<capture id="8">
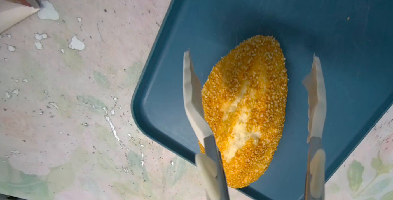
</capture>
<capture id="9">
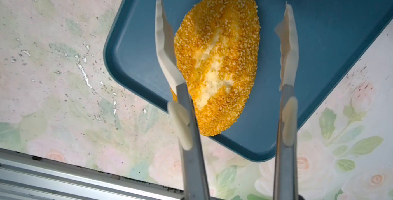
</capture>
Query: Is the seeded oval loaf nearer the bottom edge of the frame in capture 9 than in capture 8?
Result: No.
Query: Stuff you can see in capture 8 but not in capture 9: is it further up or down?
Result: Up.
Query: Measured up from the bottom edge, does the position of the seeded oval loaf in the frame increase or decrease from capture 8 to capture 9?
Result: Increase.
